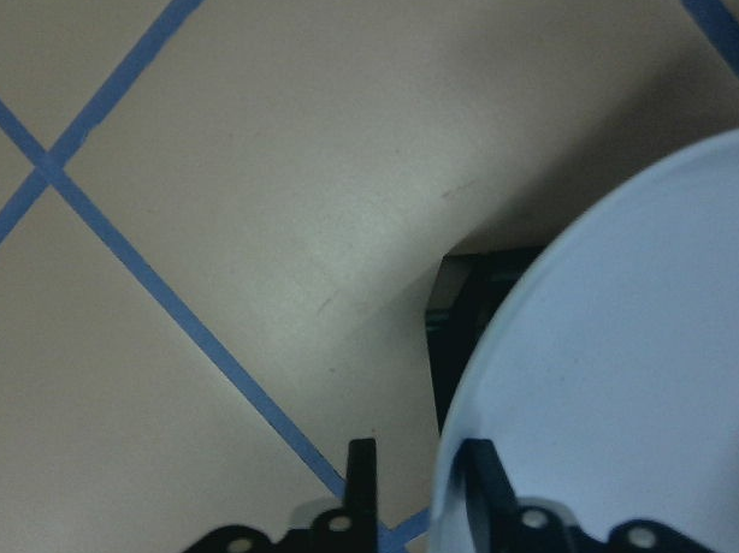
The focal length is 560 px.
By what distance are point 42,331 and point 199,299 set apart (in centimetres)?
8.7

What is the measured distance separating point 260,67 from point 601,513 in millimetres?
205

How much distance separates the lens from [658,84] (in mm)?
197

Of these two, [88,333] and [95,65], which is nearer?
[95,65]

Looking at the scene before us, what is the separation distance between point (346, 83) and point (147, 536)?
0.25m

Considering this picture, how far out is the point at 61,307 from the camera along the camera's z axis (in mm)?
269

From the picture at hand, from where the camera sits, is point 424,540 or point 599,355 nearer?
point 599,355

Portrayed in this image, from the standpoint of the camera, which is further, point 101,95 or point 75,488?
point 75,488

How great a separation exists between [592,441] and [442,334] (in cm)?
6.7

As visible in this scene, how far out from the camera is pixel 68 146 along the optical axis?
0.25 m

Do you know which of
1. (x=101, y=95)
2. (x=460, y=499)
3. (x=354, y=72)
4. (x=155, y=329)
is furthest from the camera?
(x=155, y=329)

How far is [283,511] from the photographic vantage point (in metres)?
0.27

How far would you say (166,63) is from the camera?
0.23m

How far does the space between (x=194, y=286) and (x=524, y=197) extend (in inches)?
5.83

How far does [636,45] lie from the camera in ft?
0.64

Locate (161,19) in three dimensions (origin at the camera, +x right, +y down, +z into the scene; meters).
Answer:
(-0.084, -0.104, 0.226)

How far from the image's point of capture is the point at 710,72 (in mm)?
193

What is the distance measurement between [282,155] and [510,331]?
0.12 metres

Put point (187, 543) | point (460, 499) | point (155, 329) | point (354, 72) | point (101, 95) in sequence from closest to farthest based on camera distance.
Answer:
point (460, 499), point (354, 72), point (101, 95), point (155, 329), point (187, 543)

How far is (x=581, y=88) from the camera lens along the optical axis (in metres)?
0.20

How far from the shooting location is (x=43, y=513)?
30.4 centimetres

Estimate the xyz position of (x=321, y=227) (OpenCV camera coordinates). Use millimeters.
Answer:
(-20, -20, 234)

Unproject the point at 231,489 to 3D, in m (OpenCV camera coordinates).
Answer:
(-0.068, 0.105, 0.276)
